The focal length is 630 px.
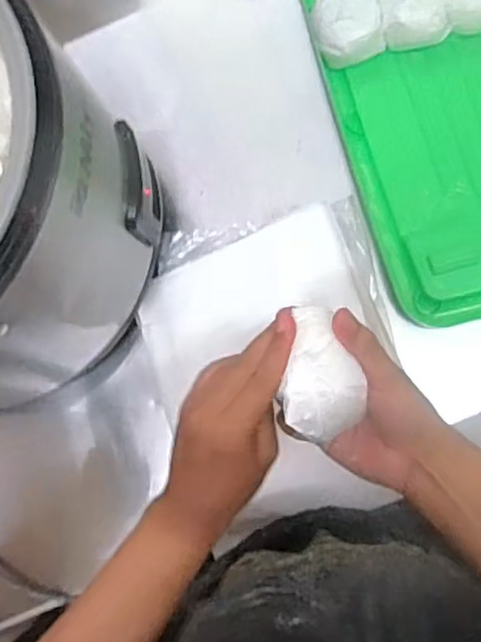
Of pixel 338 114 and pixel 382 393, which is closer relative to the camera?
pixel 382 393

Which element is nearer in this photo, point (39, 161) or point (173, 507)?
point (39, 161)

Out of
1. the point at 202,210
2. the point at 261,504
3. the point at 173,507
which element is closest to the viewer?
the point at 173,507

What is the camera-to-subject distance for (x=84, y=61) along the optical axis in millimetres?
815

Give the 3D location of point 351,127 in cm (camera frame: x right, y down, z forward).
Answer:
(13.1, -22.8, 72.2)

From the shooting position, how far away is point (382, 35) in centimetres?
70.2

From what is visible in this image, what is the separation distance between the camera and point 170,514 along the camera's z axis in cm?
47.0

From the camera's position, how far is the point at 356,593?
410mm

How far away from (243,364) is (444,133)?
17.09 inches

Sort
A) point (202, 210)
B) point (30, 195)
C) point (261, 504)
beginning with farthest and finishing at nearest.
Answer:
point (202, 210) > point (261, 504) > point (30, 195)

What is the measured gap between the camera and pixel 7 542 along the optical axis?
33.13 inches

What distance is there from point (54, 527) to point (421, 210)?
0.615 metres

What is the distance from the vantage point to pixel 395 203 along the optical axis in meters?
0.700

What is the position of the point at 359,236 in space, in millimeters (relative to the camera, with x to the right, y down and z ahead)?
(135, -95, 705)

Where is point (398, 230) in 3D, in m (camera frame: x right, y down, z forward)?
(0.177, -0.101, 0.691)

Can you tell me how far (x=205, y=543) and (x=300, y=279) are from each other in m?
0.345

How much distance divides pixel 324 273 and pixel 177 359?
0.192 metres

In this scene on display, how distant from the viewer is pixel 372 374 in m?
0.444

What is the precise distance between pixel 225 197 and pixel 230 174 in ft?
0.100

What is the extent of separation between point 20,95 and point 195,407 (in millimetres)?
244

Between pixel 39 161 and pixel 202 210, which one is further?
pixel 202 210

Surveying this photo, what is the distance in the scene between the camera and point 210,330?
28.96 inches

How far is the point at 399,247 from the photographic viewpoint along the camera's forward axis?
68.9 centimetres
